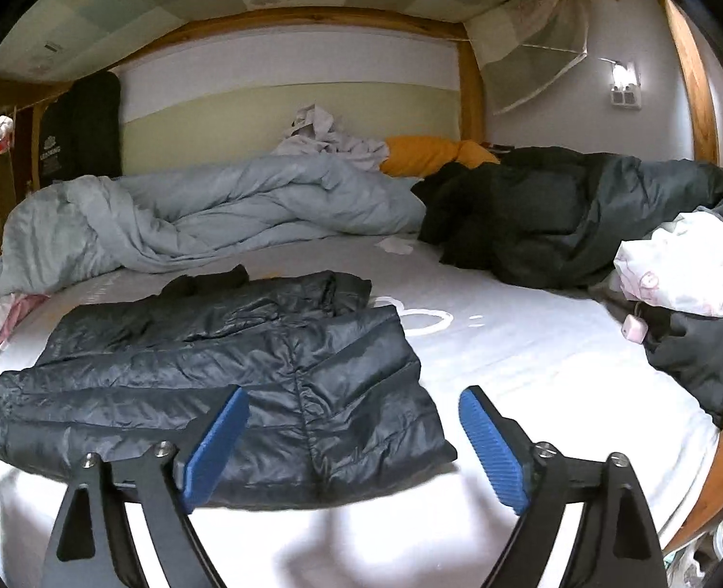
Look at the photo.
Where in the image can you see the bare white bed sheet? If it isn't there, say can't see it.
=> 522,358
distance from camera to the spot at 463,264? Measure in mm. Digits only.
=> 561
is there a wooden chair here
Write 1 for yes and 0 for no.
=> 0
